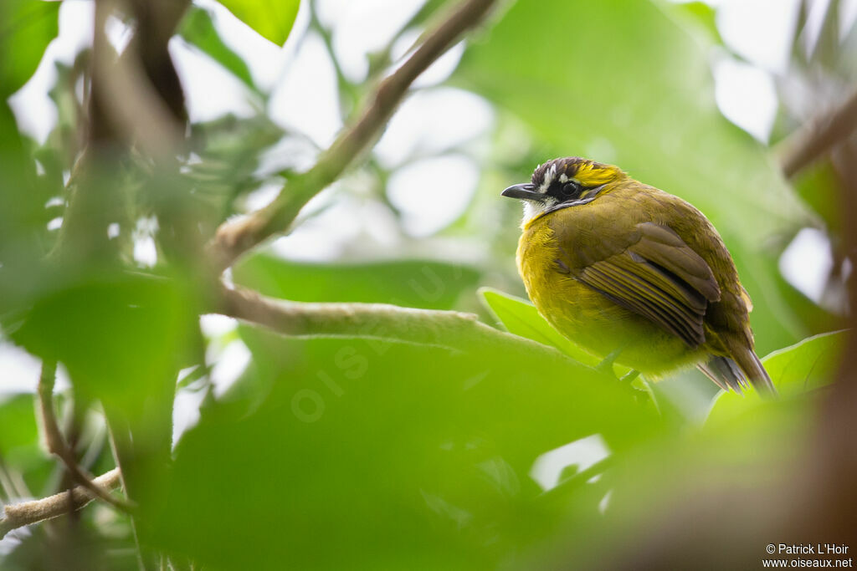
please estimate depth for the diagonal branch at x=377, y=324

Approximately 42.8 cm.

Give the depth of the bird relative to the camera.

Approximately 56.7 cm.

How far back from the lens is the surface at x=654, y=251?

Approximately 56.2 cm.

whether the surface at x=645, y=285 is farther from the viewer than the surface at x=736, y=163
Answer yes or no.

Yes.

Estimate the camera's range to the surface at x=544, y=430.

Approximately 30.1 cm.

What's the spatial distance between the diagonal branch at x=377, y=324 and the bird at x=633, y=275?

Approximately 18.0 cm.

